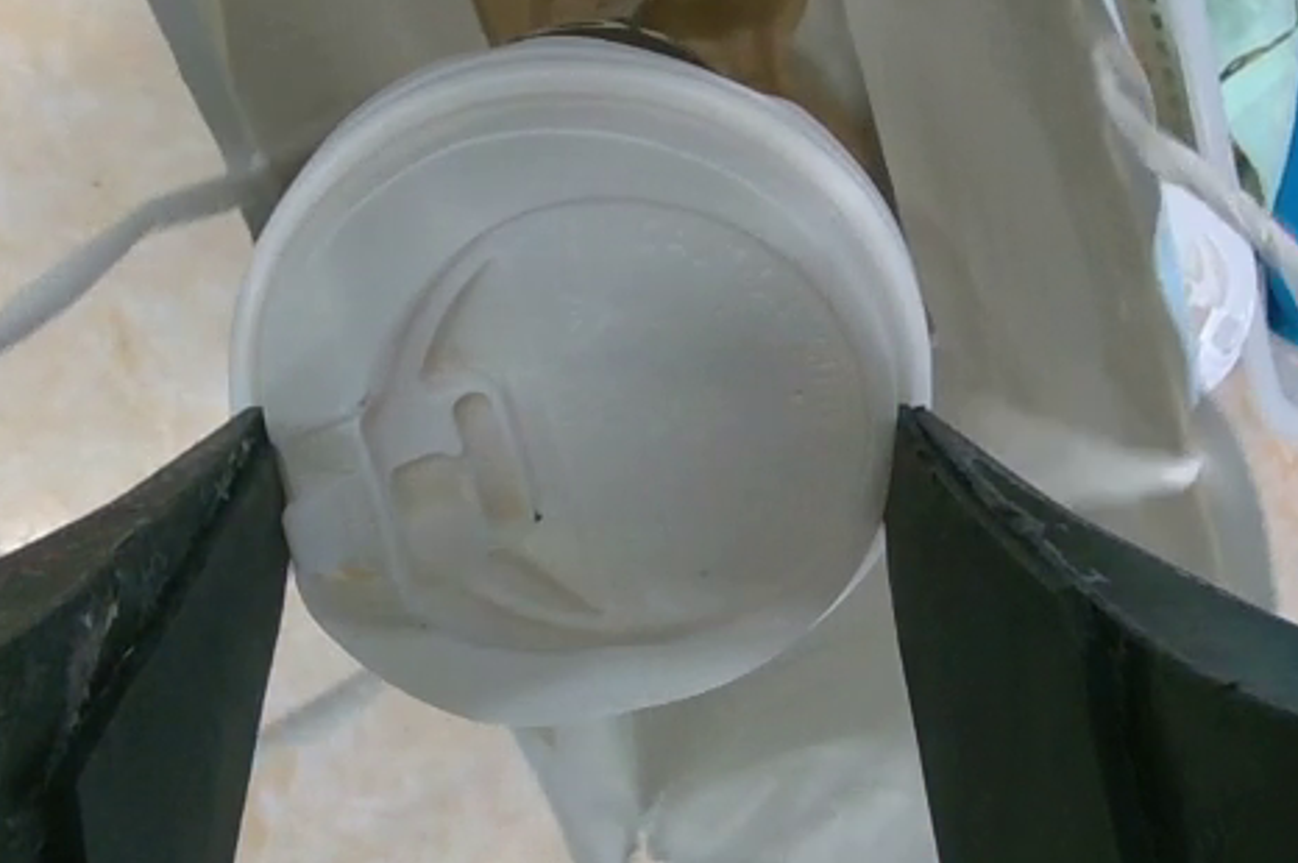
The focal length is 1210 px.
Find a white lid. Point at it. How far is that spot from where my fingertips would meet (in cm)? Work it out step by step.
Where the fingertips would meet: at (595, 431), depth ≈ 14.9 cm
White lid: at (580, 338), depth ≈ 13.8 cm
Forward = object depth - fingertip depth = 13.8 - 14.9 = -1.1 cm
Right of the fingertips ≈ -0.1 cm
Down from the fingertips ≈ -1.2 cm
Distance = √(forward² + right² + down²) = √((-1.1)² + (-0.1)² + (-1.2)²) = 1.6 cm
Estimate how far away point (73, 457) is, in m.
0.390
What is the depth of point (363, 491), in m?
0.139
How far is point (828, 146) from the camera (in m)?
0.138
